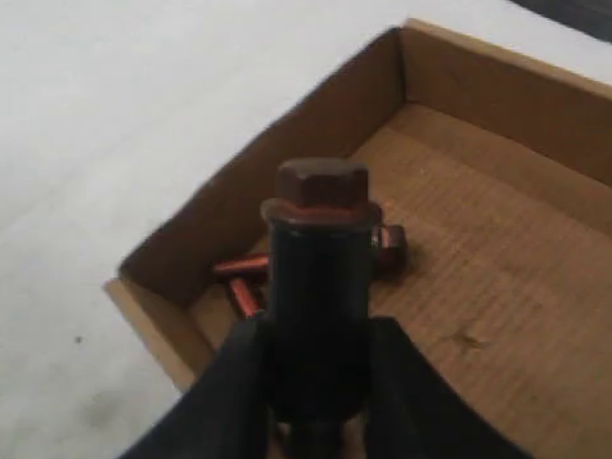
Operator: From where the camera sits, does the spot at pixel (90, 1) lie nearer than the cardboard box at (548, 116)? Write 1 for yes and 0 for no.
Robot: 0
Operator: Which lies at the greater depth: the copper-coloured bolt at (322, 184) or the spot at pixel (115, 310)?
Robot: The spot at pixel (115, 310)
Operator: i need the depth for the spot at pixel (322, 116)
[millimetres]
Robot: 250 millimetres
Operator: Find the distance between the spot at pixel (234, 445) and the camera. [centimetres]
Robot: 7.8 centimetres
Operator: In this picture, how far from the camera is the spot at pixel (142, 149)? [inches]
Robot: 12.1 inches
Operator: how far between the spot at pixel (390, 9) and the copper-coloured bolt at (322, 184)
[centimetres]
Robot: 24.0 centimetres
